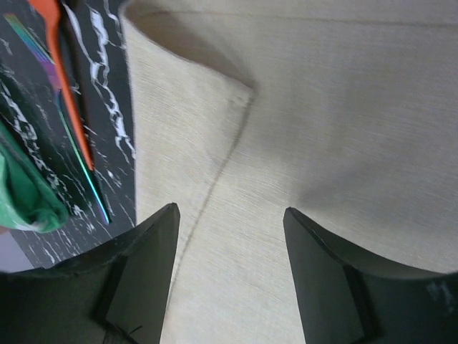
What's the depth of the cloth at (342, 137) in this frame? Roughly is fine. 128 millimetres
How far is the slim iridescent utensil at (36, 48) from the end effector fingertips? Roughly is fine. 228 millimetres
does the gripper need to shift left to line up with the cloth at (342, 137)
Yes or no? no
